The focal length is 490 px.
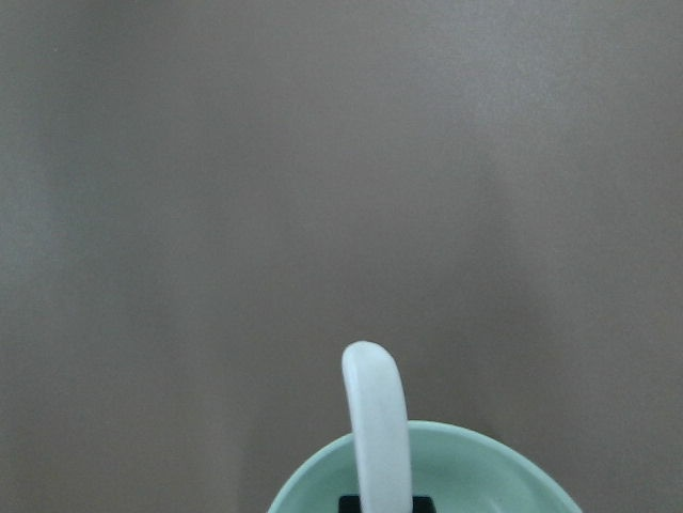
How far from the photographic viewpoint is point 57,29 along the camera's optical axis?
1.092 ft

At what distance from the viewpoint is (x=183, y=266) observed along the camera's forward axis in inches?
11.05

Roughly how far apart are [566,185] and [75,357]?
11.20 inches

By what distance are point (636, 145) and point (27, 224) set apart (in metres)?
0.35

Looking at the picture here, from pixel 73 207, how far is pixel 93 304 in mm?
63

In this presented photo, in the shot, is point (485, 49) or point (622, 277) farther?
point (485, 49)

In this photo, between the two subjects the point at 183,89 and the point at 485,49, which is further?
the point at 183,89

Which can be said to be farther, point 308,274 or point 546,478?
point 308,274

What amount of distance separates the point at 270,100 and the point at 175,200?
8.0 cm

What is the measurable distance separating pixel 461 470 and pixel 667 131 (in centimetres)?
18.3

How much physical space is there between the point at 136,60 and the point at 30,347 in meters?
0.19

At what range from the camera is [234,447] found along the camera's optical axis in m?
0.26

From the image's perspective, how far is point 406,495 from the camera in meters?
0.13

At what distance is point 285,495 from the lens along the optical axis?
0.19 m

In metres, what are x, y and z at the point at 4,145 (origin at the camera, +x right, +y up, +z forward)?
(-0.224, 0.072, 0.326)

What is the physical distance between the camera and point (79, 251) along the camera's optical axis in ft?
0.98

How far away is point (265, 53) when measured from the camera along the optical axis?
29.1 cm

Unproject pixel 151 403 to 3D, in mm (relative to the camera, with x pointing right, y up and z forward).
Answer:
(-106, -82, 272)

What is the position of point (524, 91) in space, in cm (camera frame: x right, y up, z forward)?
(9.3, 8.3, 25.2)

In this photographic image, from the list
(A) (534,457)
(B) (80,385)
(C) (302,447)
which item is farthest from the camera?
(B) (80,385)

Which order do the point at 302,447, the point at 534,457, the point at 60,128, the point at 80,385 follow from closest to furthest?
1. the point at 534,457
2. the point at 302,447
3. the point at 80,385
4. the point at 60,128

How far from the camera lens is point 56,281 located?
299 millimetres

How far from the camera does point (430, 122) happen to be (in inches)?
10.26
